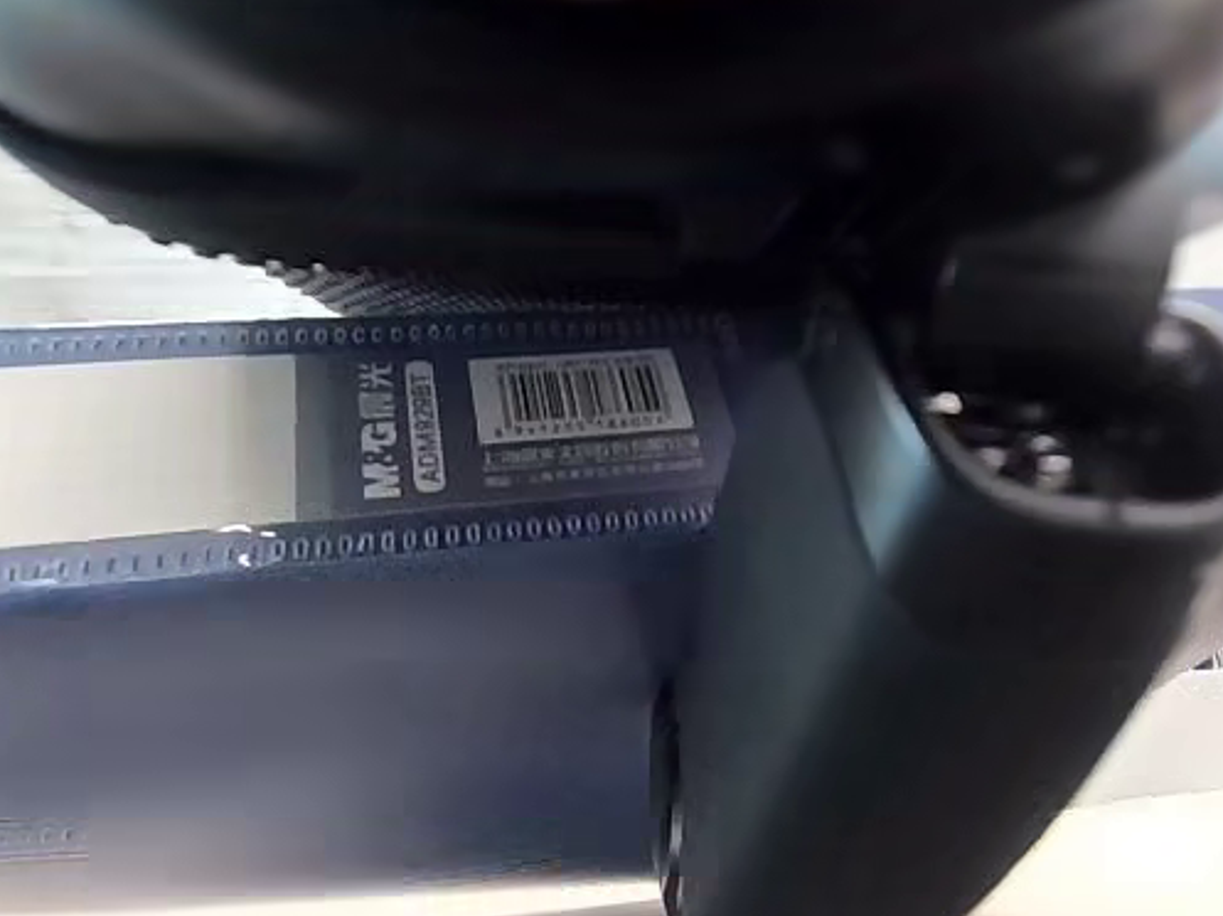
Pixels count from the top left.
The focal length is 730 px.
Actual length of the white barcode label, please. (in centimeters)

2.4

At what distance from the camera does the white barcode label appear? (in centimeters)

8.5

